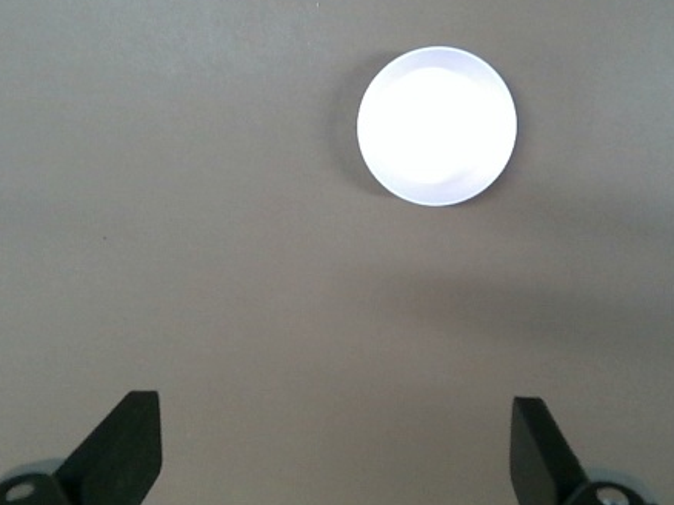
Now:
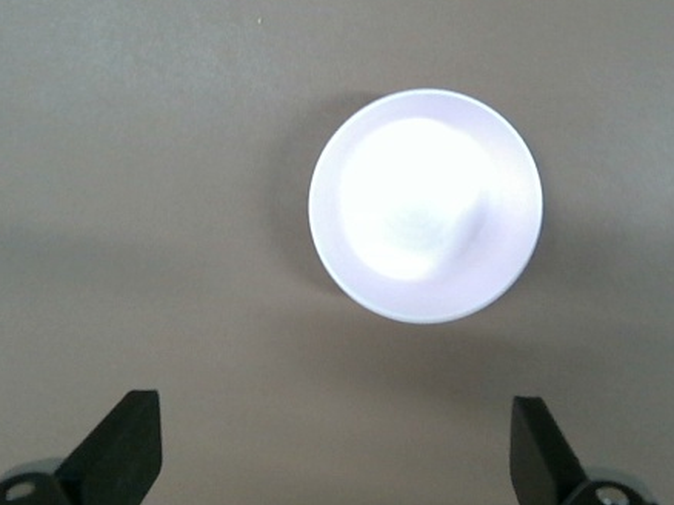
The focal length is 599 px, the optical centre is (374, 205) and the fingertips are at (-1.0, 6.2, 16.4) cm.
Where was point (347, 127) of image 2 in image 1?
[378, 77]
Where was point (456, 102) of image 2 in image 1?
[457, 56]
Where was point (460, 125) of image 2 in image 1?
[461, 72]
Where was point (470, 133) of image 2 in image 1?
[467, 78]
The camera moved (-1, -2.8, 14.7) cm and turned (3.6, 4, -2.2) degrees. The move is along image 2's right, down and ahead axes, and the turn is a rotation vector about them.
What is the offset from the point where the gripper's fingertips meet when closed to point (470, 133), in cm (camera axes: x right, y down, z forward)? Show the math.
Same point in image 1: (467, 78)
Lens distortion: small
Corrected for the turn = (467, 78) rotated by (-3.6, -4, 2.2) degrees = (428, 121)
Shift in x = 428 - 470 = -42 px
Pixels from centre = 428 - 374 = 54 px
Depth = (focal length * move right - pixels from centre * move ahead) / shift = (599 * (-1) - 54 * 14.7) / (-42) = (-599 - 793.8) / (-42) = -1392.8 / (-42) = 33.2 cm
Right of the camera = (x - centre x) * depth / focal length = (470 - 374) * 33.2 / 599 = 5.3 cm
Down from the camera = (y - centre y) * depth / focal length = (133 - 205) * 33.2 / 599 = -4.0 cm
From the fingertips = (right, down, depth) - fingertips = (5.3, -4.0, 33.2) - (-1.0, 6.2, 16.4) = (6.3, -10.2, 16.8) cm
Between the fingers? no
